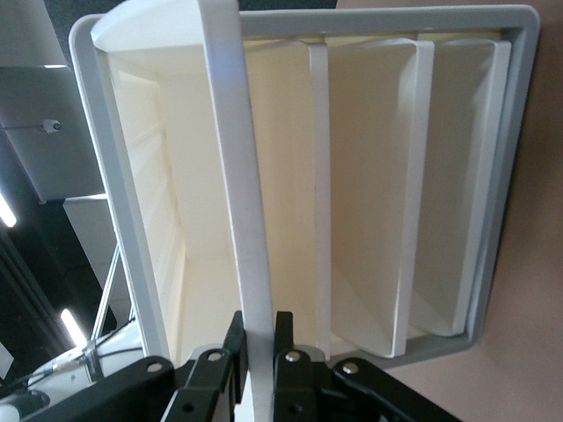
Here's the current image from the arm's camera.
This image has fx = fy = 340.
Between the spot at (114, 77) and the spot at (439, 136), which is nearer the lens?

the spot at (114, 77)

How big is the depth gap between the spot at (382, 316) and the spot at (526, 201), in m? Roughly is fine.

~0.06 meters

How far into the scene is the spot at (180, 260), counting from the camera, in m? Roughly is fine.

~0.41 meters

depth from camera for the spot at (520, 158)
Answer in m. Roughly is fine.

~0.26 meters

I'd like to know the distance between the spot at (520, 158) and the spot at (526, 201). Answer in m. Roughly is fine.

~0.03 meters

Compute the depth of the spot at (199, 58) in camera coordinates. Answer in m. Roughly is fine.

~0.30 meters

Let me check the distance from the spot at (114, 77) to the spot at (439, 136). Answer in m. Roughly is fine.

~0.24 meters

